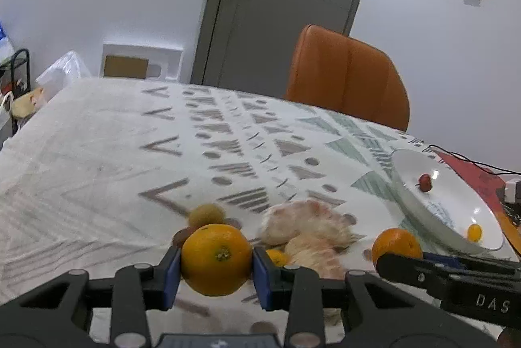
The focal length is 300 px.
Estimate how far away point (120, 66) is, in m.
1.50
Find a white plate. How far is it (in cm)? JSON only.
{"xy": [452, 205], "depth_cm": 34.8}
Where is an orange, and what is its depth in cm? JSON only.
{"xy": [215, 254], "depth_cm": 12.8}
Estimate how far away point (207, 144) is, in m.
0.33
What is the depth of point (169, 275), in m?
0.11
